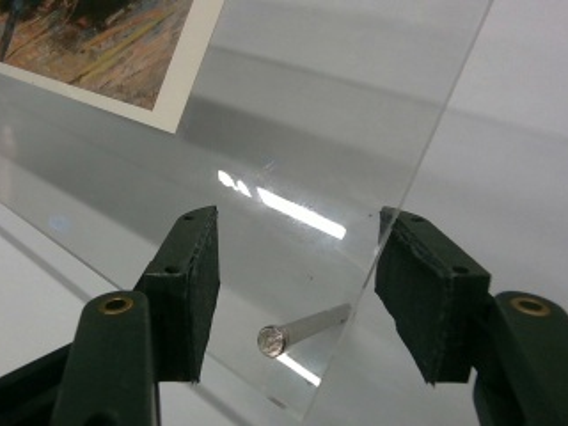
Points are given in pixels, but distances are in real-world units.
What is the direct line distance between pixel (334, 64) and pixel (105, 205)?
approx. 168 mm
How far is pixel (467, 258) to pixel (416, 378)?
approx. 84 mm
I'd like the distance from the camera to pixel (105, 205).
approx. 212 mm
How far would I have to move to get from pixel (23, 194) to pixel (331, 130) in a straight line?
approx. 187 mm
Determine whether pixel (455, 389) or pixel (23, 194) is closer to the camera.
pixel (455, 389)
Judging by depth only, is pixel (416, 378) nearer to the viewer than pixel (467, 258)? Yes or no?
no
